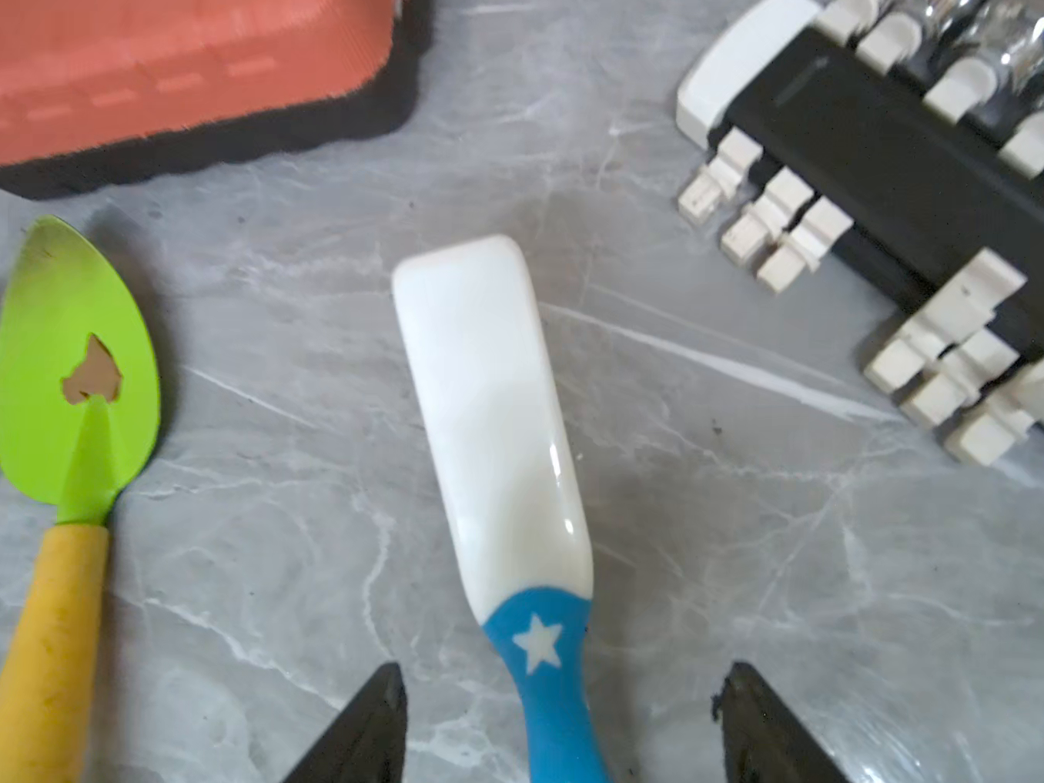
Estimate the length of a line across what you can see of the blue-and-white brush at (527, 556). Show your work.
Actual size ≈ 3.3 cm
Endpoints: (459, 573), (590, 541)
Size in pixels = √((590 − 459)² + (573 − 541)²) = 135 px
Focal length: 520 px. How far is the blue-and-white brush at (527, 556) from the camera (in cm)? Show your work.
Depth = focal length × actual size ÷ size in pixels = 520 × 3.3 ÷ 135 = 12.7 cm
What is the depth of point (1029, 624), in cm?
13.4
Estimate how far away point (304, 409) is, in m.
0.184
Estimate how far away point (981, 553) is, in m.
0.140
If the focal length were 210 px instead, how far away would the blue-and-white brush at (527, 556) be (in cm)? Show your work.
Depth = focal length × actual size ÷ size in pixels = 210 × 3.3 ÷ 135 = 5.1 cm
